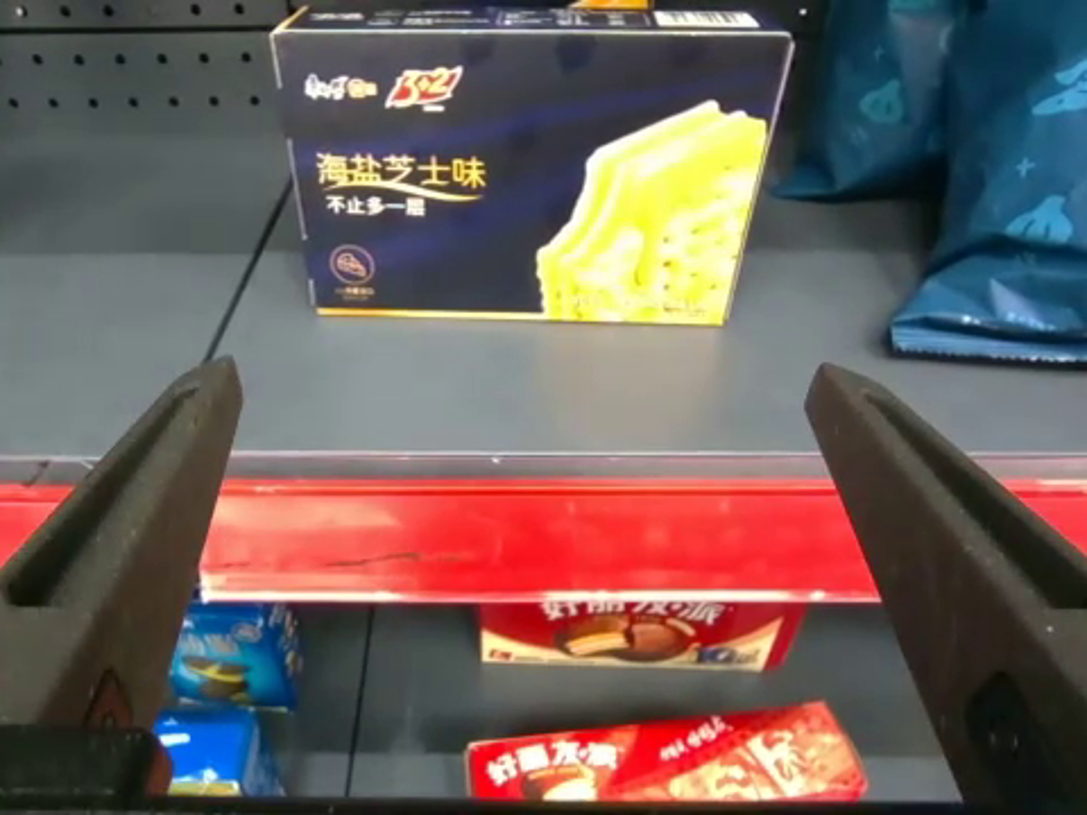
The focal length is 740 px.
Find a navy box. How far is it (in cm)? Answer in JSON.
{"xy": [535, 168], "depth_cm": 28.3}
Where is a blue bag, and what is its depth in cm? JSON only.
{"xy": [1047, 168], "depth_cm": 27.0}
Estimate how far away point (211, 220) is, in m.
0.378
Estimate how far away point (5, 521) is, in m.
0.235
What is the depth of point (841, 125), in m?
0.405
